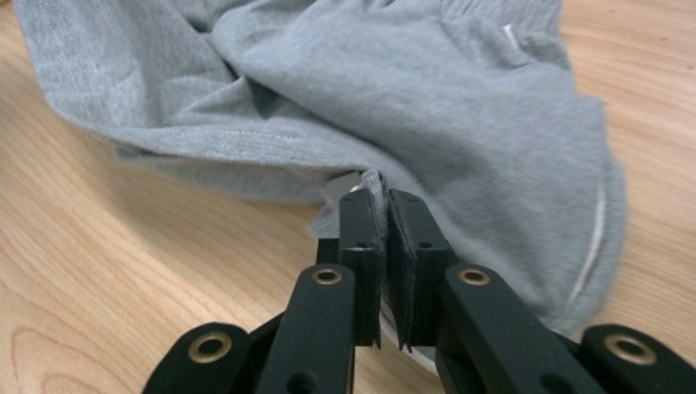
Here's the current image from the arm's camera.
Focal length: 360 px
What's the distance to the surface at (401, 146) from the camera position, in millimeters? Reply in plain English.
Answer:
Looks like 140 millimeters.
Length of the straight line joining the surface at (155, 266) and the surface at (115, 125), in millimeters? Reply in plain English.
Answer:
Straight line: 68 millimeters.
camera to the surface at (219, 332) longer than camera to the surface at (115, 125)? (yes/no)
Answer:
No.
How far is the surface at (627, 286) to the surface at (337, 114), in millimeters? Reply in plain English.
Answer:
About 146 millimeters.
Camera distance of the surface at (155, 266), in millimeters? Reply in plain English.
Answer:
The depth is 166 millimeters.
